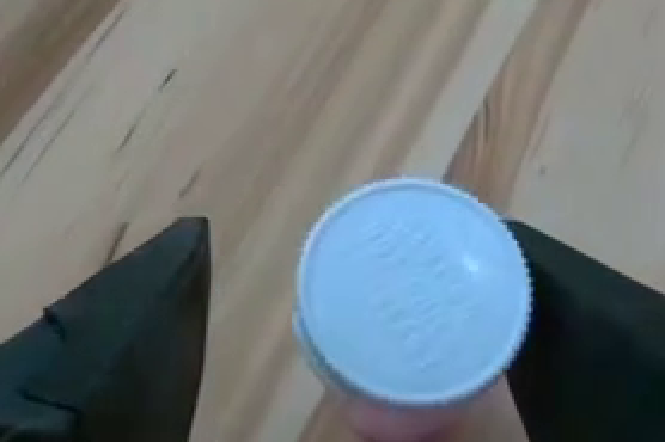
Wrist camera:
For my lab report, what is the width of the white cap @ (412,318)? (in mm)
approximately 25 mm
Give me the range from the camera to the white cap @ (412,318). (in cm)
approximately 8.3 cm
